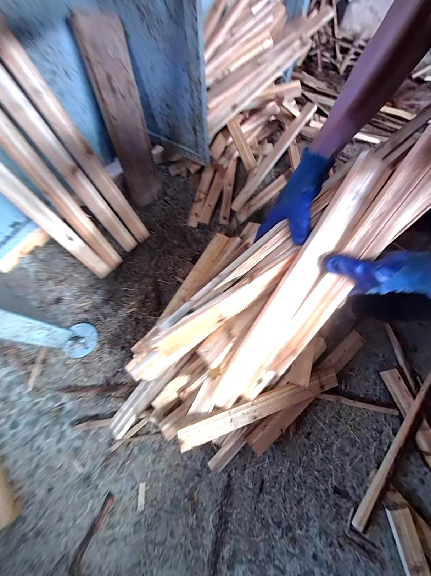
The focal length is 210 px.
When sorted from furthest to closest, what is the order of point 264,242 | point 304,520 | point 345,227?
point 304,520 → point 264,242 → point 345,227

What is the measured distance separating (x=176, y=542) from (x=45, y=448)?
43.4 centimetres

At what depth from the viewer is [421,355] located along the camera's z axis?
0.704 metres

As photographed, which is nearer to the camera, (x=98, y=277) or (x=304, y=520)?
(x=304, y=520)

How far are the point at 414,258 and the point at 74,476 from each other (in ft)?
2.988

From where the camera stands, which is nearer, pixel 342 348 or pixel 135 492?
pixel 135 492

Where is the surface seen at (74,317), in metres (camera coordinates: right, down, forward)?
(-0.492, 0.102, 0.752)

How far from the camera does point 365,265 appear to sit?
1.036ft

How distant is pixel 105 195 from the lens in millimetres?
694

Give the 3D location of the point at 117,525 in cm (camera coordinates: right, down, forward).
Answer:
(-25.2, 61.1, 55.3)

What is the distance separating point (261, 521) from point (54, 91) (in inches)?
49.74

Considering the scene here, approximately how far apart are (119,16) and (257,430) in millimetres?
1157

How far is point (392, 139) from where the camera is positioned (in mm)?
322

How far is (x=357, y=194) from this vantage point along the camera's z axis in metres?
0.318

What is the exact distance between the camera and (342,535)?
552 mm

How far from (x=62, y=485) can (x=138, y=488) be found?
205 millimetres

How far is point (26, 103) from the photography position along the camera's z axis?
0.485 metres

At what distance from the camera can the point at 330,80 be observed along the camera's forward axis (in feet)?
4.024

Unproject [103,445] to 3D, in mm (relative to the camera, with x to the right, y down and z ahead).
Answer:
(-322, 452, 618)

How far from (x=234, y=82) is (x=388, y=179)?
721mm

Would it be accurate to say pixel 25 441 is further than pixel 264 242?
Yes

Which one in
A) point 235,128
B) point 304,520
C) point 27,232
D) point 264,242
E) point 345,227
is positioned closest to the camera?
point 345,227

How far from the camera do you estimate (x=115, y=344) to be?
71.6 cm
